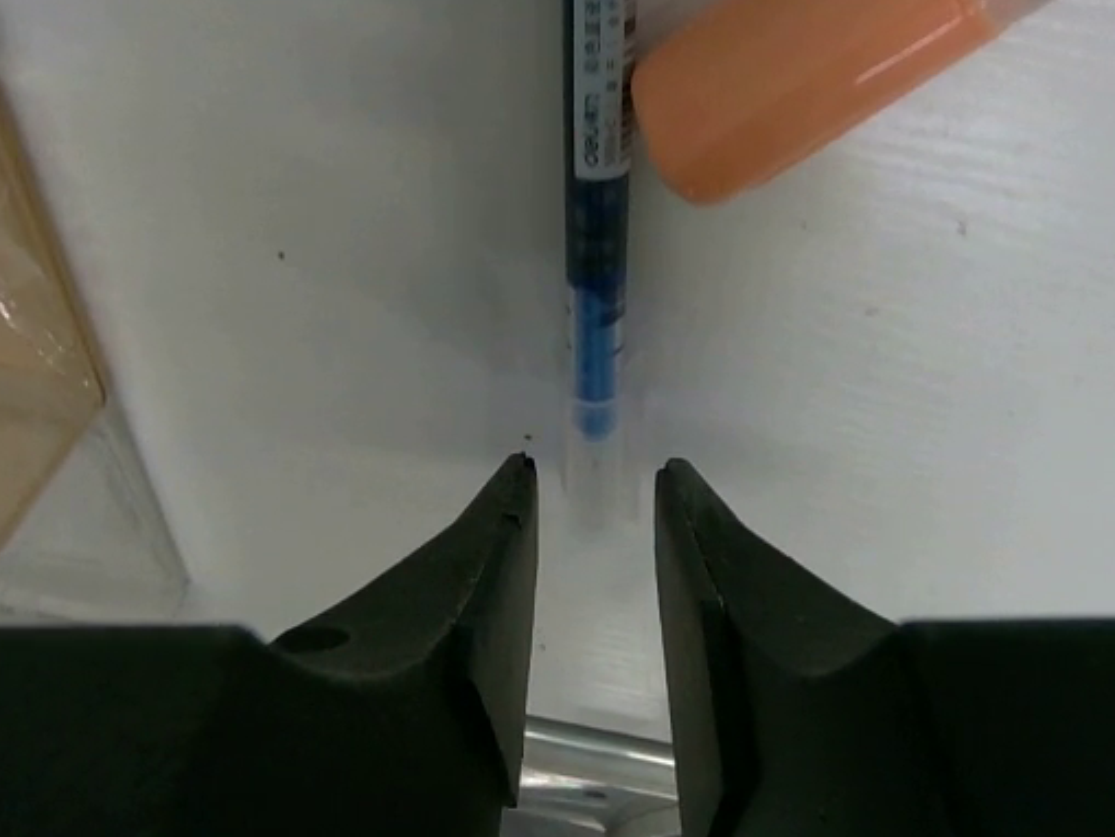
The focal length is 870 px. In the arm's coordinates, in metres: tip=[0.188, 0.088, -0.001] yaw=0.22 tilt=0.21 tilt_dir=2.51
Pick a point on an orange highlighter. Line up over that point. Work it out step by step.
Orange highlighter: pixel (815, 53)
Where the gripper would land: (605, 421)
Offset right in the image ≈ 0.026 m
Offset up in the image ≈ 0.075 m
Image right, in the arm's axes = (cos(yaw), sin(yaw)) = (cos(0.22), sin(0.22)) = (0.976, 0.218)
Image up, in the arm's axes = (-sin(yaw), cos(yaw)) = (-0.218, 0.976)
Move = offset right × image right + offset up × image up = 0.026 × (0.976, 0.218) + 0.075 × (-0.218, 0.976) = (0.009, 0.079) m
Target = tip + move = (0.188, 0.088) + (0.009, 0.079) = (0.197, 0.167) m
Distance to move = √(0.009² + 0.079²) = 0.080 m
Already lined up (within 0.02 m)? 0.080 ≥ 0.02, so no
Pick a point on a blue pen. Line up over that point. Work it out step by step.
Blue pen: pixel (601, 141)
Where the gripper would land: (605, 421)
Offset right in the image ≈ 0.000 m
Offset up in the image ≈ 0.057 m
Image right, in the arm's axes = (cos(yaw), sin(yaw)) = (cos(0.22), sin(0.22)) = (0.976, 0.218)
Image up, in the arm's axes = (-sin(yaw), cos(yaw)) = (-0.218, 0.976)
Move = offset right × image right + offset up × image up = 0.000 × (0.976, 0.218) + 0.057 × (-0.218, 0.976) = (-0.012, 0.056) m
Target = tip + move = (0.188, 0.088) + (-0.012, 0.056) = (0.176, 0.144) m
Distance to move = √((-0.012)² + 0.056²) = 0.057 m
Already lined up (within 0.02 m)? 0.057 ≥ 0.02, so no
